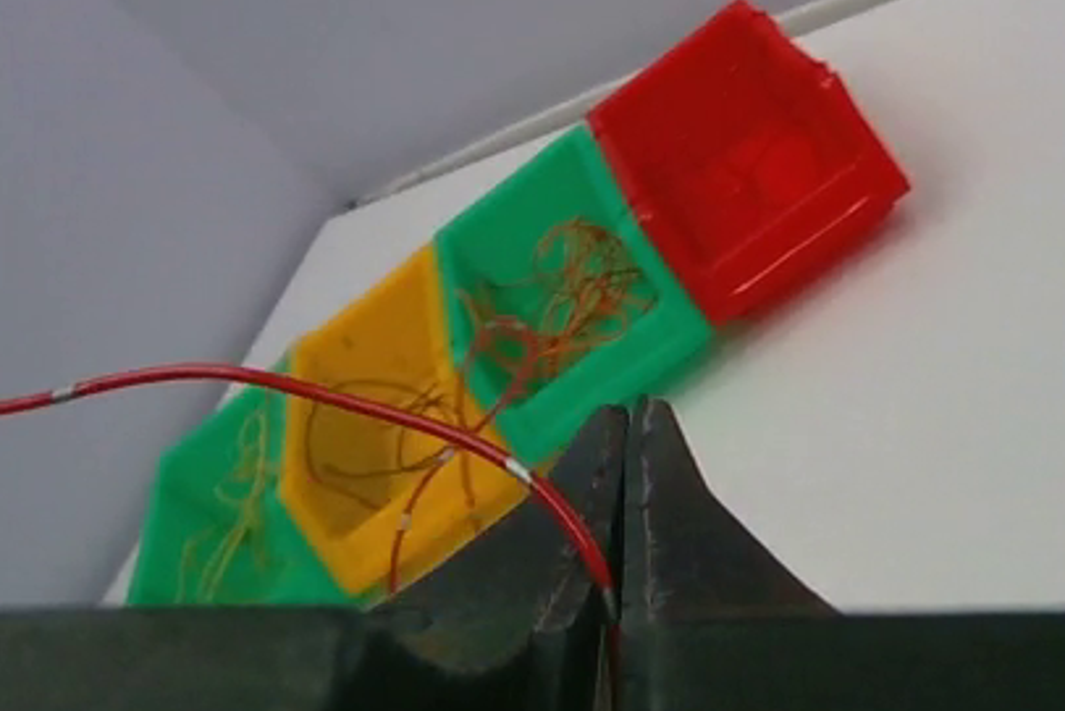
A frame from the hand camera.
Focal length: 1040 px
From this photo, how wide is the red plastic bin at (748, 163)? Give it in cm. Round it. Answer in JSON.
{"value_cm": 12}
What's the range from the camera to the red plastic bin at (748, 163)? Give it in cm. Round it. Answer in JSON.
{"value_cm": 63}
